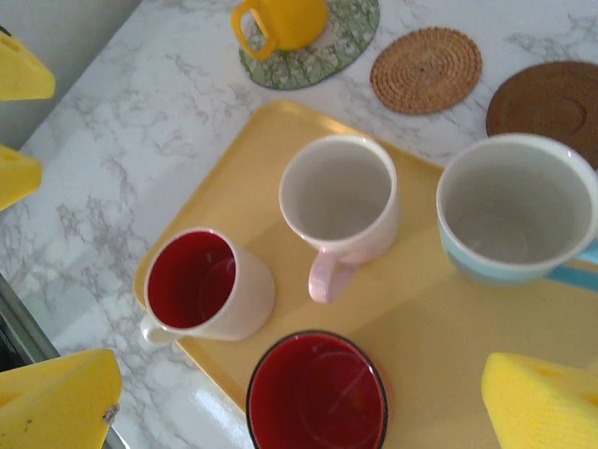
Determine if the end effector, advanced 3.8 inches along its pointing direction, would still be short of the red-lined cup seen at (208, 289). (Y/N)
Y
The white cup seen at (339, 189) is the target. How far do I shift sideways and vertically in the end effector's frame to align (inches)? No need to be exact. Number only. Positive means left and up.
(-1, -1)
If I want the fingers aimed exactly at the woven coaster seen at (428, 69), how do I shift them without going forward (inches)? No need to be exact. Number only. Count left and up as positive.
(-5, 2)
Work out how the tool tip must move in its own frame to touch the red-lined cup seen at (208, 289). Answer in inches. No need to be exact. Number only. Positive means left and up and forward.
(4, -5, 9)
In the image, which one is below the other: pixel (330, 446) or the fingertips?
pixel (330, 446)
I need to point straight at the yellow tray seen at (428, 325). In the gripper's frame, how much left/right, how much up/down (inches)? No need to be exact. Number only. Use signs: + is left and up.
(-4, -5)
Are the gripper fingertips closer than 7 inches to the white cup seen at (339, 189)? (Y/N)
N
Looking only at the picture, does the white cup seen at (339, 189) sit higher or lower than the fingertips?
higher
